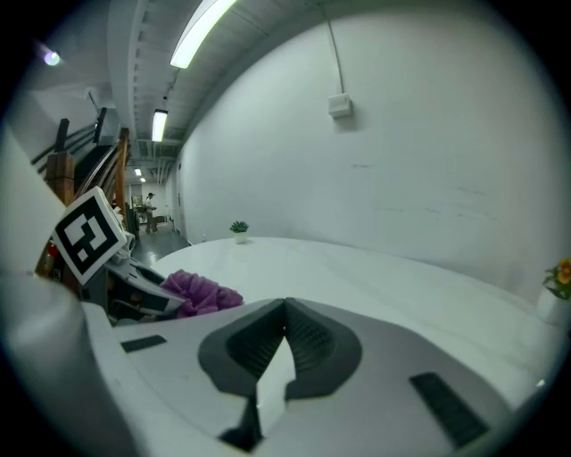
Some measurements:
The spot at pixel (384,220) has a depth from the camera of 0.42 m.
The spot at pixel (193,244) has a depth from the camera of 2.20 m.
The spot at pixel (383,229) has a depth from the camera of 0.43 m.
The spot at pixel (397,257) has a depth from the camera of 0.39 m.
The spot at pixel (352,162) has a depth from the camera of 0.46 m.
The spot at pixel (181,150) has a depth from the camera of 2.41 m.
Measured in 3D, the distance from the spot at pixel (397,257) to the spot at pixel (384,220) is 0.14 m.
